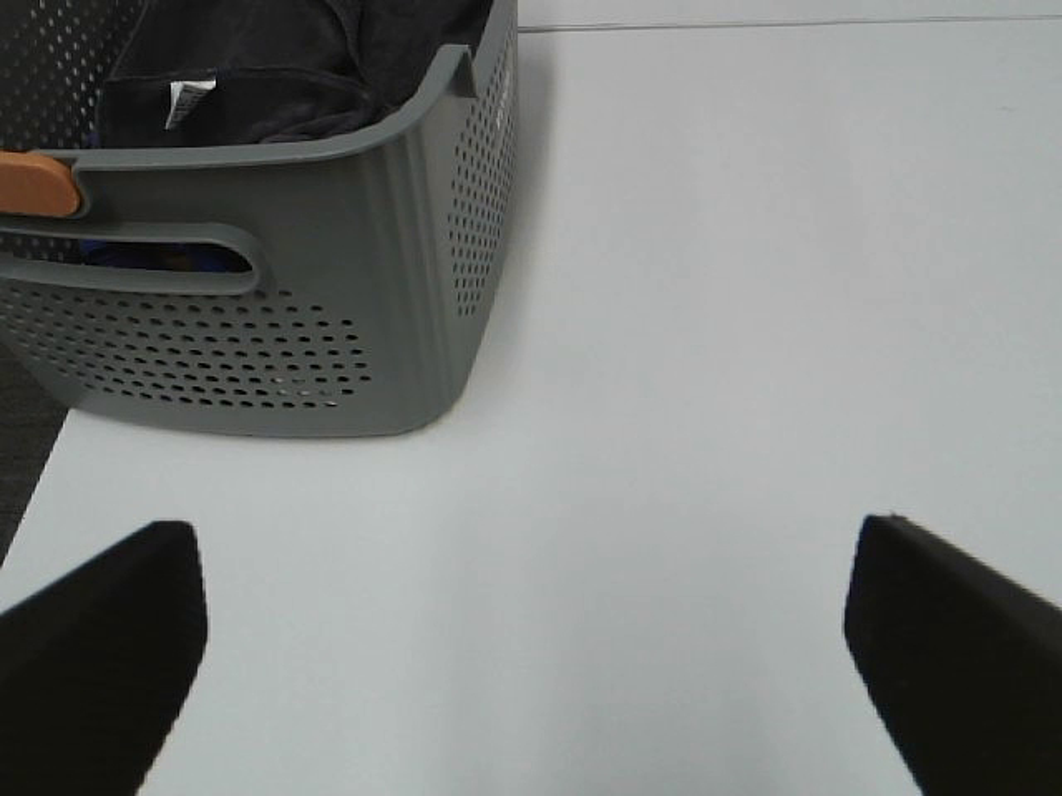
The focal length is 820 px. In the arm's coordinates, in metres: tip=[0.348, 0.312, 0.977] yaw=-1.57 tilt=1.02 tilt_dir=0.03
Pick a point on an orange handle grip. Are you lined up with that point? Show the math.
Orange handle grip: at (35, 183)
Going straight down, the gripper lands: below the image
Offset right in the image ~ -0.166 m
Offset up in the image ~ 0.168 m
Image right, in the arm's axes = (cos(yaw), sin(yaw)) = (cos(-1.57), sin(-1.57)) = (0.001, -1.000)
Image up, in the arm's axes = (-sin(yaw), cos(yaw)) = (1.000, 0.001)
Move = offset right * image right + offset up * image up = -0.166 * (0.001, -1.000) + 0.168 * (1.000, 0.001) = (0.168, 0.166) m
New position = tip + move = (0.348, 0.312) + (0.168, 0.166) = (0.516, 0.478) m
Length of the move = sqrt(0.168**2 + 0.166**2) = 0.236 m
Lined up (within 0.02 m)? 0.236 >= 0.02, so no
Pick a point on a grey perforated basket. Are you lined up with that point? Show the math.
Grey perforated basket: at (349, 282)
Going straight down, the gripper lands: below the image
Offset right in the image ~ -0.075 m
Offset up in the image ~ 0.178 m
Image right, in the arm's axes = (cos(yaw), sin(yaw)) = (cos(-1.57), sin(-1.57)) = (0.001, -1.000)
Image up, in the arm's axes = (-sin(yaw), cos(yaw)) = (1.000, 0.001)
Move = offset right * image right + offset up * image up = -0.075 * (0.001, -1.000) + 0.178 * (1.000, 0.001) = (0.178, 0.075) m
New position = tip + move = (0.348, 0.312) + (0.178, 0.075) = (0.526, 0.387) m
Length of the move = sqrt(0.178**2 + 0.075**2) = 0.193 m
Lined up (within 0.02 m)? 0.193 >= 0.02, so no
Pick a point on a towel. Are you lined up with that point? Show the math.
Towel: at (282, 60)
Going straight down, the gripper lands: below the image
Offset right in the image ~ -0.148 m
Offset up in the image ~ 0.389 m
Image right, in the arm's axes = (cos(yaw), sin(yaw)) = (cos(-1.57), sin(-1.57)) = (0.001, -1.000)
Image up, in the arm's axes = (-sin(yaw), cos(yaw)) = (1.000, 0.001)
Move = offset right * image right + offset up * image up = -0.148 * (0.001, -1.000) + 0.389 * (1.000, 0.001) = (0.389, 0.148) m
New position = tip + move = (0.348, 0.312) + (0.389, 0.148) = (0.737, 0.460) m
Length of the move = sqrt(0.389**2 + 0.148**2) = 0.416 m
Lined up (within 0.02 m)? 0.416 >= 0.02, so no
